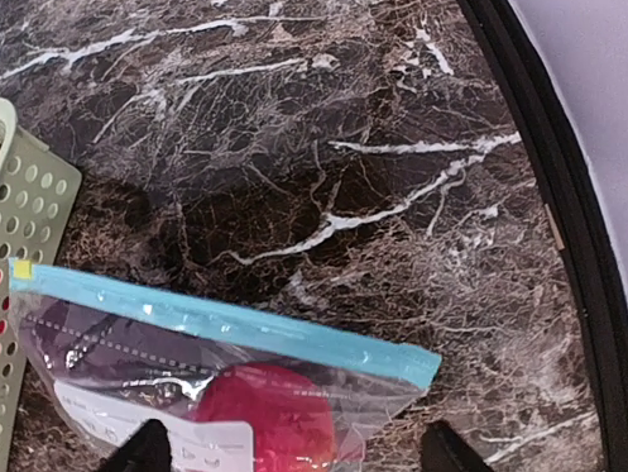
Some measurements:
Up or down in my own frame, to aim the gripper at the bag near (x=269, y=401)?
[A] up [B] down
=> B
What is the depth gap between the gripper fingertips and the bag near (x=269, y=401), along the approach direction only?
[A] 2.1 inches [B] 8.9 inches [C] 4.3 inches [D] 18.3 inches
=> A
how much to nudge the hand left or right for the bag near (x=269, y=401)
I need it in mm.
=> Left by 10 millimetres
